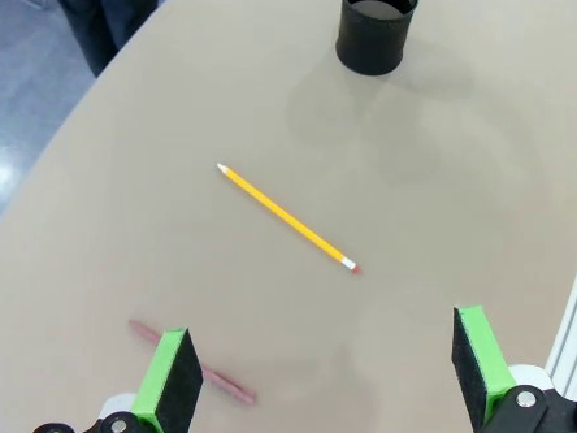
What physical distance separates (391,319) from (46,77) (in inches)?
70.89

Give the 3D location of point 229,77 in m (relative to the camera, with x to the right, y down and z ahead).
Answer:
(-0.071, -0.162, 0.534)

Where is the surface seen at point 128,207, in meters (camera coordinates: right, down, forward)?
(-0.172, -0.009, 0.486)

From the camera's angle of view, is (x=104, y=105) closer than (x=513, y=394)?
No

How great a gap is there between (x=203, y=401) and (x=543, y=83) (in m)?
0.54

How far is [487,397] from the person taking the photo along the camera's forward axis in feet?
0.32

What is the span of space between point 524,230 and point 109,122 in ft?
1.58

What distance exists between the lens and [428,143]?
1.637ft

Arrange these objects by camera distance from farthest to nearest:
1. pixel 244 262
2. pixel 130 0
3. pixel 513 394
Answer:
pixel 130 0 > pixel 244 262 > pixel 513 394

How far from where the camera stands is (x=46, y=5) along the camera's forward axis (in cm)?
184.3

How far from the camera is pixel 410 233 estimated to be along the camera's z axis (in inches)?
18.42

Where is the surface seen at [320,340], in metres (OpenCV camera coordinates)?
(0.029, 0.117, 0.438)

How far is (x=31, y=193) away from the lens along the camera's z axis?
19.51 inches

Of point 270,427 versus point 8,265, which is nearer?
point 270,427

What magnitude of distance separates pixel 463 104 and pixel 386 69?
9.9cm

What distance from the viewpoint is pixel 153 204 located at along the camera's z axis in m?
0.49

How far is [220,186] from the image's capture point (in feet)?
1.61

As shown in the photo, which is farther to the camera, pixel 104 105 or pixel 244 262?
pixel 104 105

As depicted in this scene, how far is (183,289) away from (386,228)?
0.21 m

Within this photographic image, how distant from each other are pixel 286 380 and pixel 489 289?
0.725ft

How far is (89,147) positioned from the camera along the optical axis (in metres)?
0.51

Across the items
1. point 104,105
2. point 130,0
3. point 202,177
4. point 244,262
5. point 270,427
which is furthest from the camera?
point 130,0

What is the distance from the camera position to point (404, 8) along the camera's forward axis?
485mm
